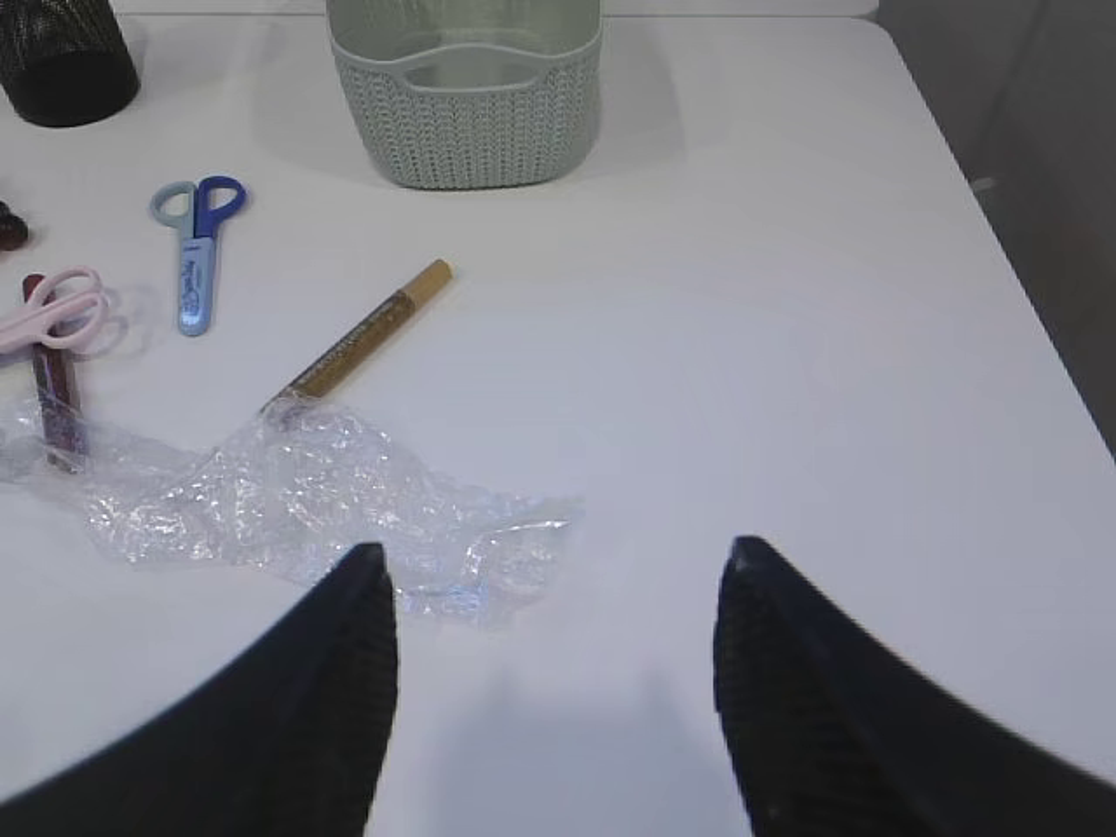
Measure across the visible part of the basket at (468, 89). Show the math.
True size: about 14.1 cm
Opposite edges: (346, 95), (598, 95)
Size in the image = 598 - 346 = 252 px
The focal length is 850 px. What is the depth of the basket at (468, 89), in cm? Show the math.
Distance = focal length * true size / size in the image = 850 * 14.1 / 252 = 47.6 cm
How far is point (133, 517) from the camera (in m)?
0.379
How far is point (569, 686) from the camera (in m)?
0.338
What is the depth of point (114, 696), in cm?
33.2
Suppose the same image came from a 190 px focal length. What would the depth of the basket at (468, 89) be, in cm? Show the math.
Distance = focal length * true size / size in the image = 190 * 14.1 / 252 = 10.6 cm
